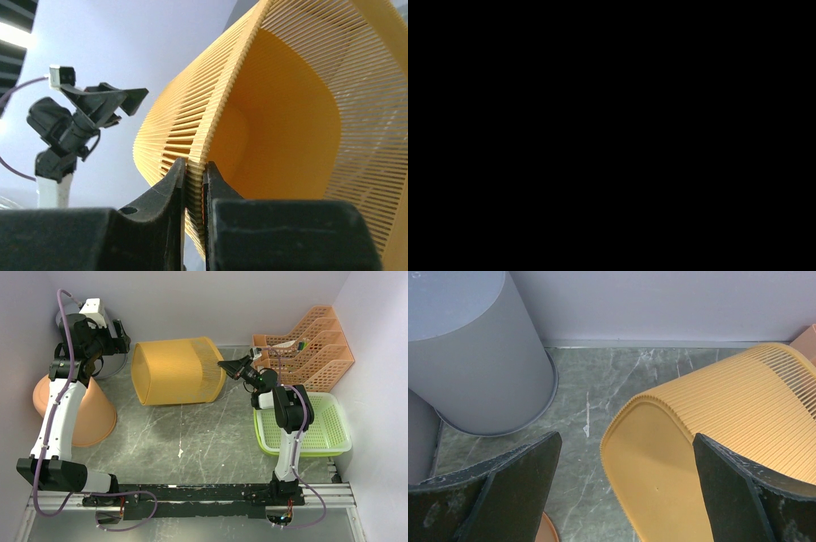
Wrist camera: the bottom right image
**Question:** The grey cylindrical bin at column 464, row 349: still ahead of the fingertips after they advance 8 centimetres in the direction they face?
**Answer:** yep

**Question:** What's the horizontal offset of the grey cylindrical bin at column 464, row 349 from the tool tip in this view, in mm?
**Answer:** It comes to 200 millimetres to the left.

